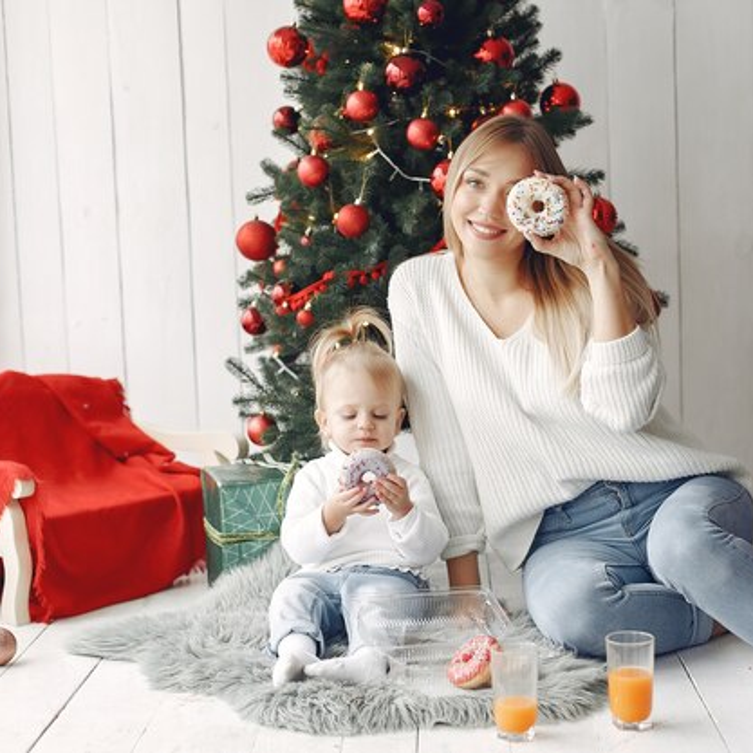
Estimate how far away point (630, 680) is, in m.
2.039
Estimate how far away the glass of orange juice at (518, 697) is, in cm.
200.2
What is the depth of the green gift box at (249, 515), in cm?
286.5
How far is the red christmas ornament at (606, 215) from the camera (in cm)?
269.7
